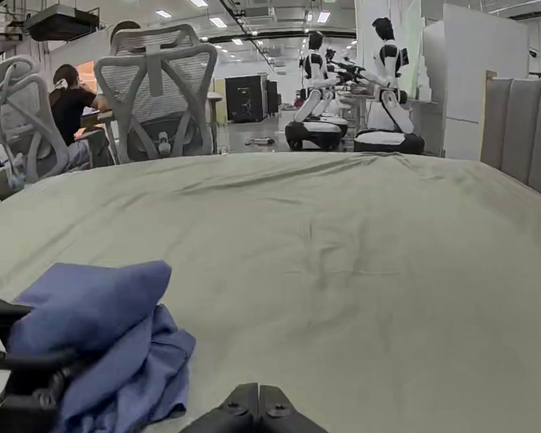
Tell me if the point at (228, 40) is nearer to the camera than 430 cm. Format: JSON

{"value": false}

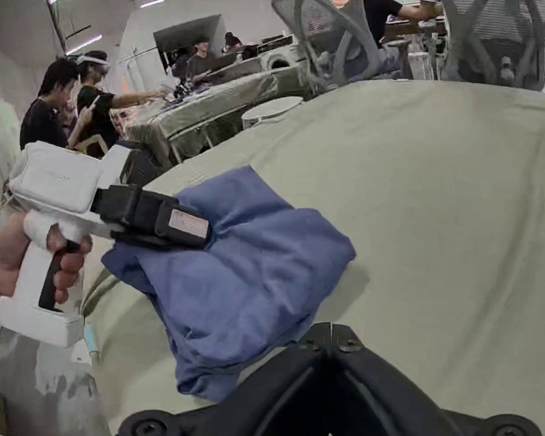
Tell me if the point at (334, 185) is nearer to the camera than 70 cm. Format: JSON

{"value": true}

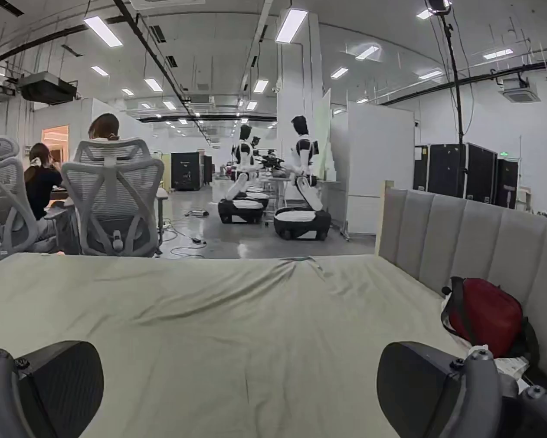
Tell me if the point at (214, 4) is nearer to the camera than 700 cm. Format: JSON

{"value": true}

